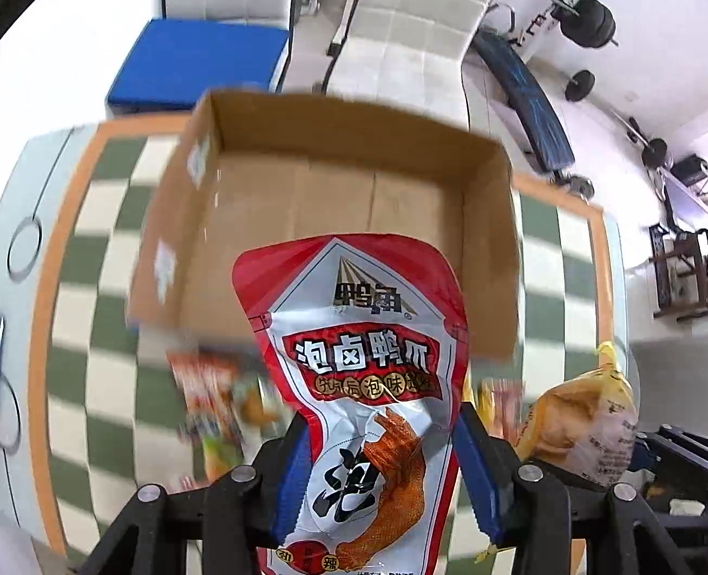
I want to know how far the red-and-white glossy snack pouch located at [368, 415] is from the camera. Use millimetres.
107 mm
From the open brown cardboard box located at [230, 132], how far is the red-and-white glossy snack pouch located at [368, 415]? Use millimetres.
362 mm
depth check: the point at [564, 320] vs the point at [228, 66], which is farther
The point at [228, 66]
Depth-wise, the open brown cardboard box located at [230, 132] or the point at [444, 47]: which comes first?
The open brown cardboard box located at [230, 132]
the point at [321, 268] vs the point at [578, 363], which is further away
The point at [578, 363]
